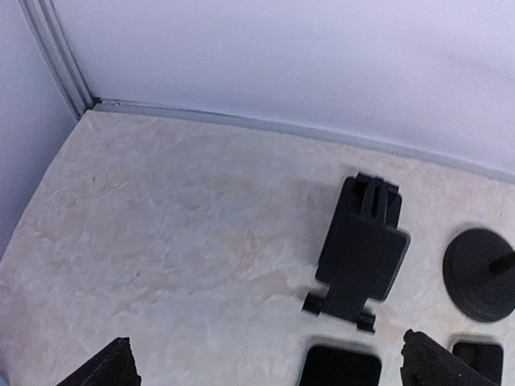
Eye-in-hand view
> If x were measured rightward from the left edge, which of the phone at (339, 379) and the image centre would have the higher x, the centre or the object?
the object
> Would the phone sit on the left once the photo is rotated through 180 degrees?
yes
